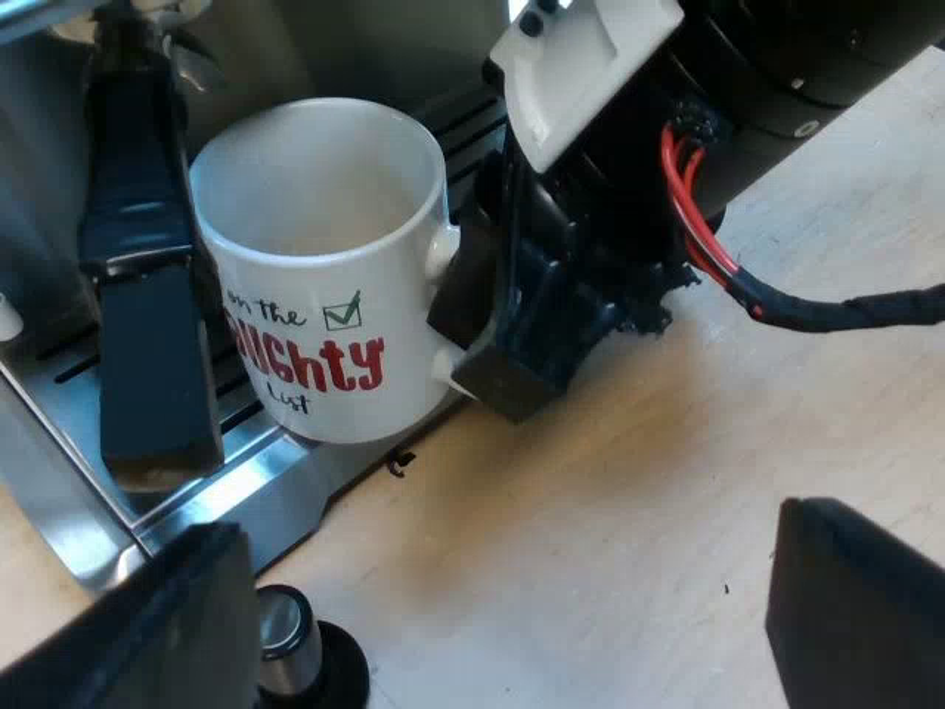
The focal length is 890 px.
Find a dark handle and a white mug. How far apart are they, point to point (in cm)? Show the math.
Dark handle: pixel (142, 279), depth ~ 19.2 cm
White mug: pixel (318, 266), depth ~ 26.5 cm
Offset across the image ~ 2.7 cm
Depth offset = 26.5 - 19.2 = 7.3 cm
Distance = sqrt(offset across the image**2 + depth offset**2) = sqrt(2.7**2 + 7.3**2) = 7.8 cm
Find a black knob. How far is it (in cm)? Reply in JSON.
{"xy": [296, 652], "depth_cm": 27.7}
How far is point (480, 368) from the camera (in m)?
0.203
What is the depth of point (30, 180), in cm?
31.9
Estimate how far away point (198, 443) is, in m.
0.170
